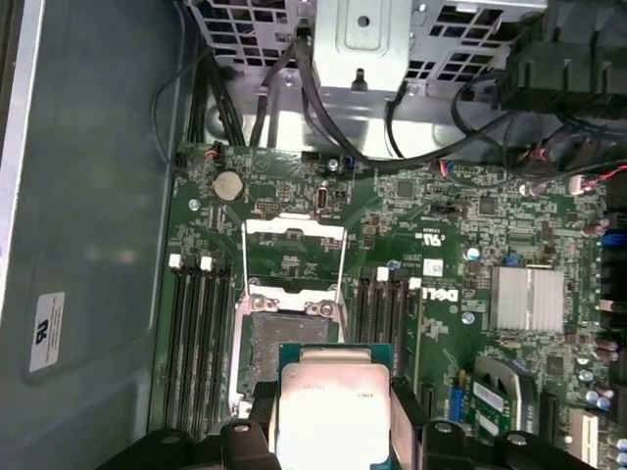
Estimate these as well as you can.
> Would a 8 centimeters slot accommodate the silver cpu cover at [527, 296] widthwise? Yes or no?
Yes
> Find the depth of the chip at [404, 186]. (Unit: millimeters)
Approximately 272 millimeters.
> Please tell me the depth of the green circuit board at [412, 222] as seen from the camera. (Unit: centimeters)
Somewhere near 27.0 centimeters.
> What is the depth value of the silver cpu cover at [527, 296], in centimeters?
25.6 centimeters.
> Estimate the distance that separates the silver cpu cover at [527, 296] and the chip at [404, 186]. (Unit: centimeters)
About 11.0 centimeters, straight-line.
